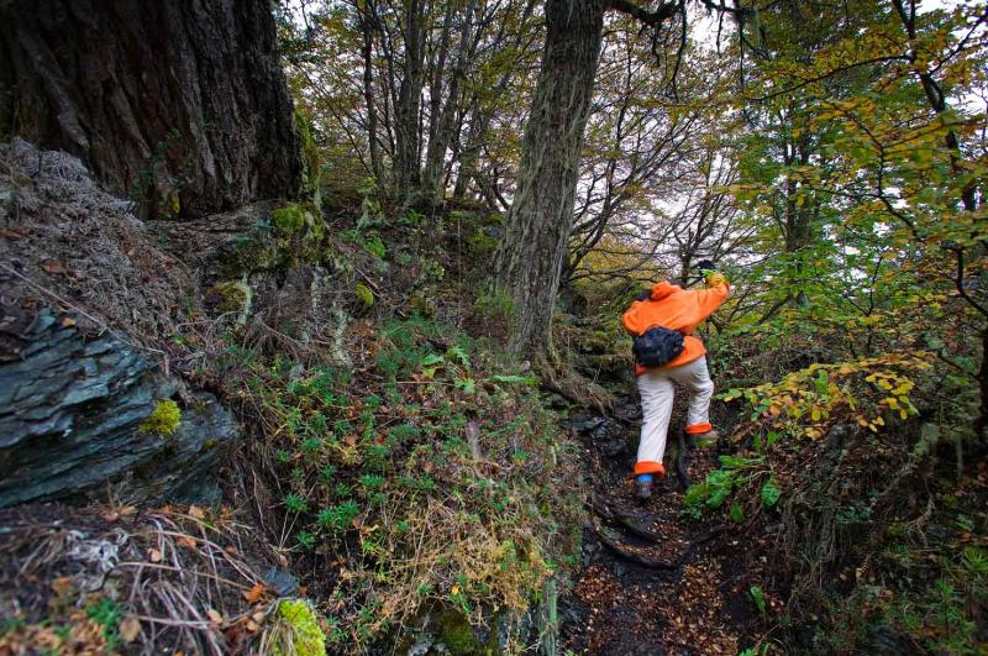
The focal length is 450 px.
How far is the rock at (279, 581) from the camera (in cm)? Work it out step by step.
Edge pixels: (264, 581), (298, 582)
Physical span ≈ 16.2 cm
Span in pixels = √((298 - 264)² + (582 - 581)²) = 34 px
Depth = focal length × physical span / span in pixels = 450 × 16.2 / 34 = 214.4 cm
